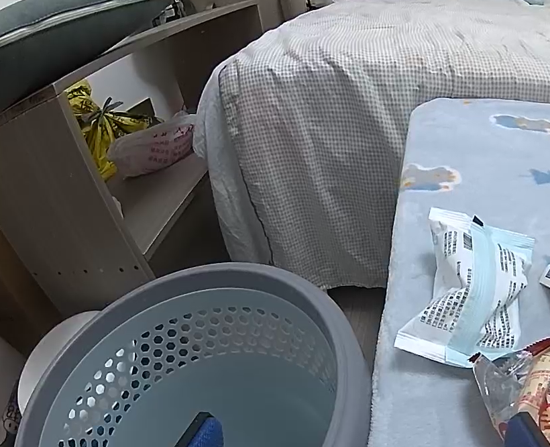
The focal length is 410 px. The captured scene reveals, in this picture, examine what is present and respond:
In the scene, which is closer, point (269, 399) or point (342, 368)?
point (342, 368)

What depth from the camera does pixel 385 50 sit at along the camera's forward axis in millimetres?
582

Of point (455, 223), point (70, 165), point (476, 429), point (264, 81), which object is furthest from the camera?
point (264, 81)

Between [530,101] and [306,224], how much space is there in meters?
0.42

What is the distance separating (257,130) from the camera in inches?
25.93

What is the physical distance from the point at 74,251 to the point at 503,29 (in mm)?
877

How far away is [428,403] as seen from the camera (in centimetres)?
18.7

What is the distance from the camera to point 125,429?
1.106 feet

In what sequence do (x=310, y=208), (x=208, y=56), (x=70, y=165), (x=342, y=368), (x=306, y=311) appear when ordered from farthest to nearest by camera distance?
(x=208, y=56), (x=310, y=208), (x=70, y=165), (x=306, y=311), (x=342, y=368)

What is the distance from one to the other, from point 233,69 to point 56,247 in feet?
1.39

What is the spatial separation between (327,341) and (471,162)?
25.3 cm

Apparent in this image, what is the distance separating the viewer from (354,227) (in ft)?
2.33

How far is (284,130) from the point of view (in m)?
0.65

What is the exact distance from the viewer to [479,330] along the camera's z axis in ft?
0.64

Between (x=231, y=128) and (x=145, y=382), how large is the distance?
1.464 ft

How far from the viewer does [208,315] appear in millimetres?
352

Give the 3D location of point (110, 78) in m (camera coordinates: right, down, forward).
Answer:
(-0.665, -0.594, 1.485)

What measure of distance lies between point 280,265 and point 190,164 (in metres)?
0.31

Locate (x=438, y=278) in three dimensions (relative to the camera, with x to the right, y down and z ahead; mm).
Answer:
(102, 33, 241)

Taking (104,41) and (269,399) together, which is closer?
(269,399)

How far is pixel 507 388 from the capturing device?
15.3 centimetres

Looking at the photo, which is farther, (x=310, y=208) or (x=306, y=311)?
(x=310, y=208)

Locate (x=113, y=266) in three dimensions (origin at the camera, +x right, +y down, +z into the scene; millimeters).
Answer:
(-274, 59, 660)
